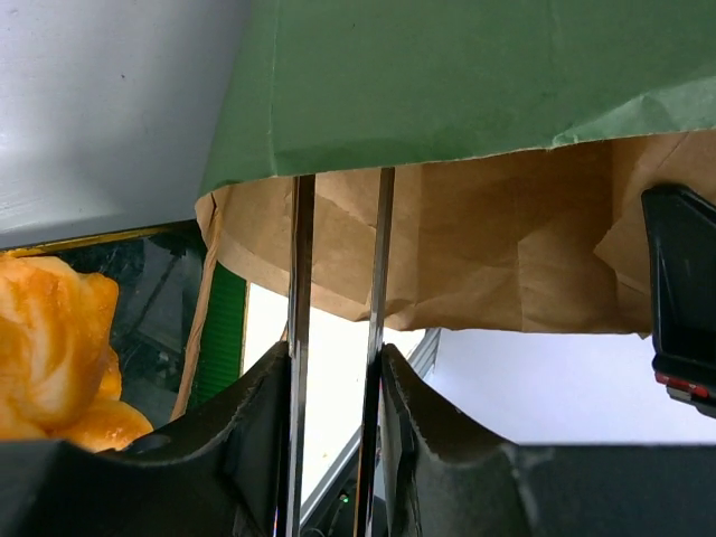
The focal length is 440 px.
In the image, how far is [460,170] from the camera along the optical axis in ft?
0.916

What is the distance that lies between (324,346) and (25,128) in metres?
0.250

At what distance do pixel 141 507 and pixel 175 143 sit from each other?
0.518ft

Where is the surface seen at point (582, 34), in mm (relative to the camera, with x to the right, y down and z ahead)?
(42, -46, 84)

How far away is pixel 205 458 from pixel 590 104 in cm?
8.8

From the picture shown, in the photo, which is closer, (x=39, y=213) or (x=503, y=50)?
(x=503, y=50)

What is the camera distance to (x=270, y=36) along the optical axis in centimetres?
10.3

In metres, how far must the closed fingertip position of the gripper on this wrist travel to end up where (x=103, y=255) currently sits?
0.091

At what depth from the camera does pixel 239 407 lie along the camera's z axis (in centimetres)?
8.9

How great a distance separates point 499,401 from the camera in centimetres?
66.4

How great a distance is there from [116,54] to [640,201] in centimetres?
19.9

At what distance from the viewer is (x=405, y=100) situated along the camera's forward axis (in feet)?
0.298

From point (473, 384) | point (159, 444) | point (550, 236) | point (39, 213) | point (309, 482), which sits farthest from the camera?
point (473, 384)

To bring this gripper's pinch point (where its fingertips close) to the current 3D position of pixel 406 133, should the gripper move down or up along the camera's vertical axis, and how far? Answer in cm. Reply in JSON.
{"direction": "up", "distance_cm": 5.3}

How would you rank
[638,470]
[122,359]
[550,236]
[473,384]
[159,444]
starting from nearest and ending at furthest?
1. [638,470]
2. [159,444]
3. [122,359]
4. [550,236]
5. [473,384]

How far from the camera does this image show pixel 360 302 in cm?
22.8

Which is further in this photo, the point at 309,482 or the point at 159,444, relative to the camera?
the point at 309,482

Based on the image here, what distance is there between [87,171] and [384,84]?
0.356ft

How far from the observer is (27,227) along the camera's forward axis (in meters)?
0.132

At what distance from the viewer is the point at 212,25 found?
0.549 feet

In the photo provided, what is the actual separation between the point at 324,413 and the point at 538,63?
348mm

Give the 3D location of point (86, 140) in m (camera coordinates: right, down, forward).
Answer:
(-0.090, -0.043, 0.140)

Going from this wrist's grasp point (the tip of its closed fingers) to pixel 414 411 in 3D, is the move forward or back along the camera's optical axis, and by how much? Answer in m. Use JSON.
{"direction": "back", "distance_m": 0.059}

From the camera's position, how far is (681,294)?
183mm

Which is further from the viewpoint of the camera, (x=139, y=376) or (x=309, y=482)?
(x=309, y=482)

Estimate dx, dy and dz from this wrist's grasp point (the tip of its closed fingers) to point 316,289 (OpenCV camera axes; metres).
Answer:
(-0.016, -0.016, 0.069)

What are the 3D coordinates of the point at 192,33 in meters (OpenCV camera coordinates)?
(-0.064, -0.089, 0.162)
